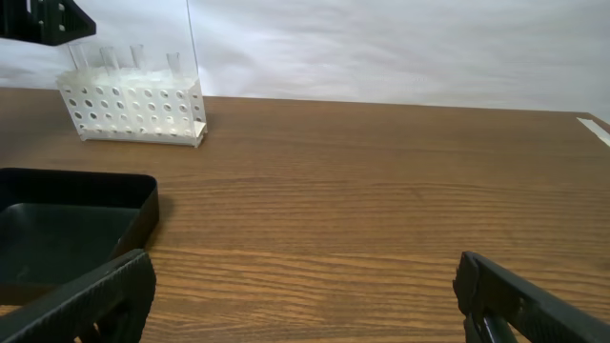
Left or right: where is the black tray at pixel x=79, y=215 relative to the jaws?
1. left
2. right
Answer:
1
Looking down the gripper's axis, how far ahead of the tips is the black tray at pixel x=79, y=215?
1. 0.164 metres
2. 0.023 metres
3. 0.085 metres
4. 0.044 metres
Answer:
1
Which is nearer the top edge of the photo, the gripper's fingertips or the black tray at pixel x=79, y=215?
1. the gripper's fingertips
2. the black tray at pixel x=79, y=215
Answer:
2
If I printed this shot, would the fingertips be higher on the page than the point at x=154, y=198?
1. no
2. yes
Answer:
1
